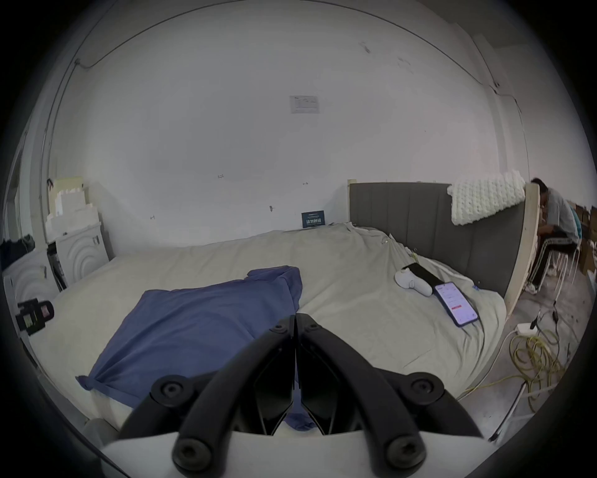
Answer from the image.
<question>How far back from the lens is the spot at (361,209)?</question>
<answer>roughly 42.7 inches</answer>
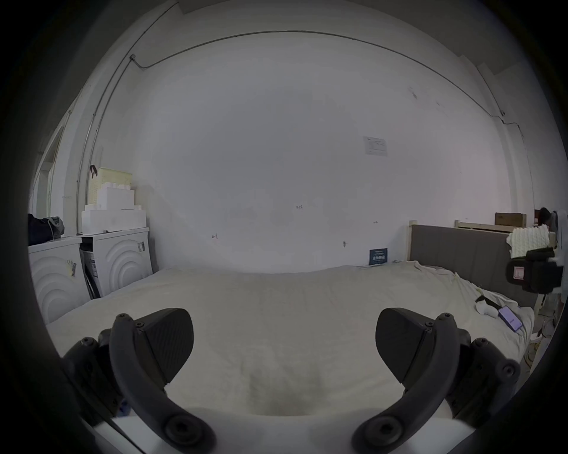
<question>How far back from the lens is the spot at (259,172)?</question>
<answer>roughly 46.1 inches</answer>
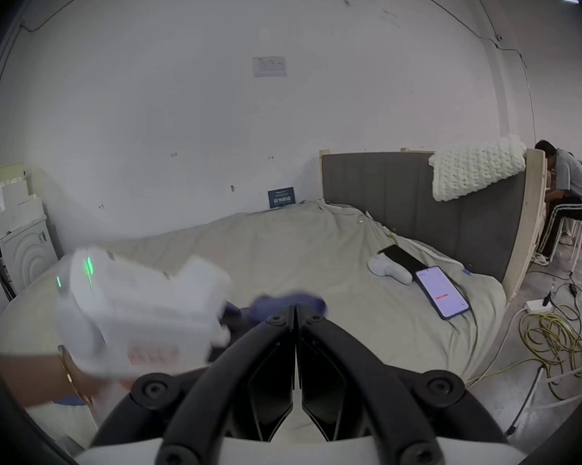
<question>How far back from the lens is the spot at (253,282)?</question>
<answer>roughly 21.3 inches</answer>
